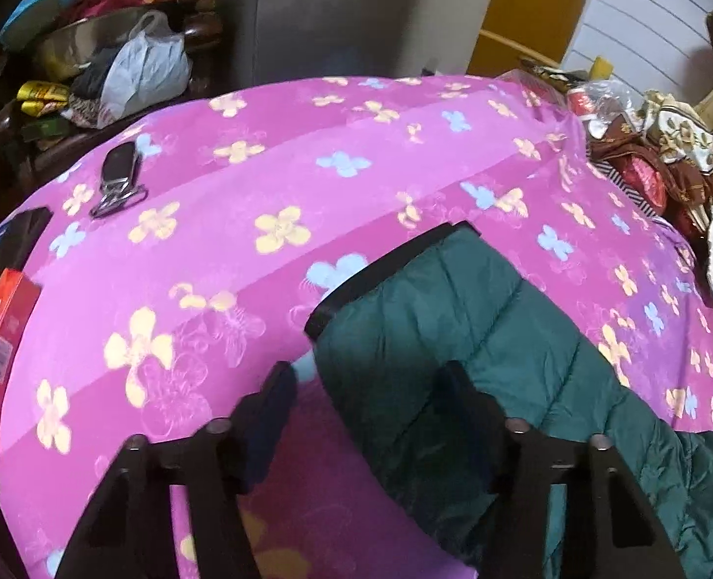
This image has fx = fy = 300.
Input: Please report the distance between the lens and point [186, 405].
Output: around 109 millimeters
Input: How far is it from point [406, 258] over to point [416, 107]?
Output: around 262 millimeters
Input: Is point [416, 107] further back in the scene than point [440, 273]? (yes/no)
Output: yes
